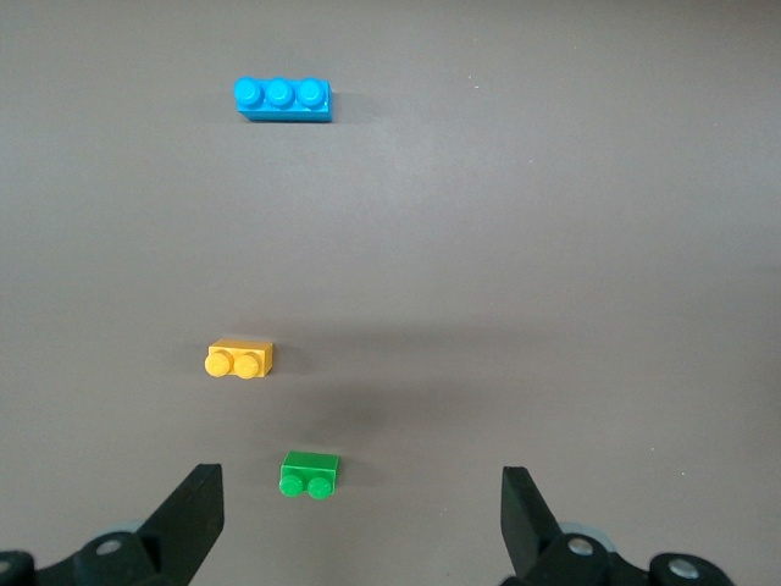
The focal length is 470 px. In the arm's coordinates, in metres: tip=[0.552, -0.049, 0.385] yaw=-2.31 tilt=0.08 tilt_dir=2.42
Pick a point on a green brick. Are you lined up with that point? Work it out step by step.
Green brick: pixel (310, 473)
Where the gripper would land: (385, 296)
Error right in the image ≈ -0.091 m
Error up in the image ≈ -0.198 m
Image right, in the arm's axes = (cos(yaw), sin(yaw)) = (cos(-2.31), sin(-2.31)) = (-0.674, -0.739)
Image up, in the arm's axes = (-sin(yaw), cos(yaw)) = (0.739, -0.674)
Move = error right × image right + error up × image up = -0.091 × (-0.674, -0.739) + (-0.198) × (0.739, -0.674) = (-0.085, 0.201) m
Goal = tip + move = (0.552, -0.049) + (-0.085, 0.201) = (0.467, 0.152) m
Distance to move = √((-0.085)² + 0.201²) = 0.218 m
Lined up (within 0.02 m)? 0.218 ≥ 0.02, so no
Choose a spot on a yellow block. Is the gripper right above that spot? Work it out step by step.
Yellow block: pixel (241, 359)
Where the gripper would land: (385, 296)
Error right in the image ≈ -0.156 m
Error up in the image ≈ -0.057 m
Image right, in the arm's axes = (cos(yaw), sin(yaw)) = (cos(-2.31), sin(-2.31)) = (-0.674, -0.739)
Image up, in the arm's axes = (-sin(yaw), cos(yaw)) = (0.739, -0.674)
Move = error right × image right + error up × image up = -0.156 × (-0.674, -0.739) + (-0.057) × (0.739, -0.674) = (0.063, 0.154) m
Goal = tip + move = (0.552, -0.049) + (0.063, 0.154) = (0.615, 0.105) m
Distance to move = √(0.063² + 0.154²) = 0.166 m
Lined up (within 0.02 m)? 0.166 ≥ 0.02, so no
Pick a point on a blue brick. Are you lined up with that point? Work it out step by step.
Blue brick: pixel (282, 100)
Where the gripper would land: (385, 296)
Error right in the image ≈ -0.096 m
Error up in the image ≈ 0.208 m
Image right, in the arm's axes = (cos(yaw), sin(yaw)) = (cos(-2.31), sin(-2.31)) = (-0.674, -0.739)
Image up, in the arm's axes = (-sin(yaw), cos(yaw)) = (0.739, -0.674)
Move = error right × image right + error up × image up = -0.096 × (-0.674, -0.739) + 0.208 × (0.739, -0.674) = (0.218, -0.069) m
Goal = tip + move = (0.552, -0.049) + (0.218, -0.069) = (0.770, -0.118) m
Distance to move = √(0.218² + (-0.069)²) = 0.229 m
Lined up (within 0.02 m)? 0.229 ≥ 0.02, so no
